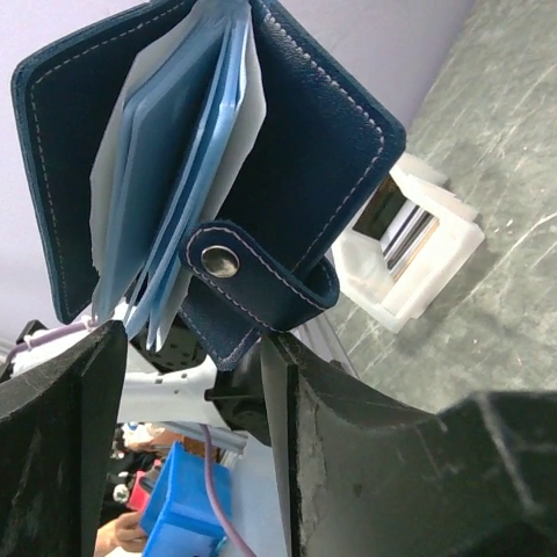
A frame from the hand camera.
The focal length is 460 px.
Identify whether the card holder at (326, 145) is left or right of the gripper in the image.
right
Find the distance between the card holder at (326, 145) and the camera. Measure in cm.
10.1 centimeters
Say the depth of the round silver snap. Measure in cm.
10.9 centimeters
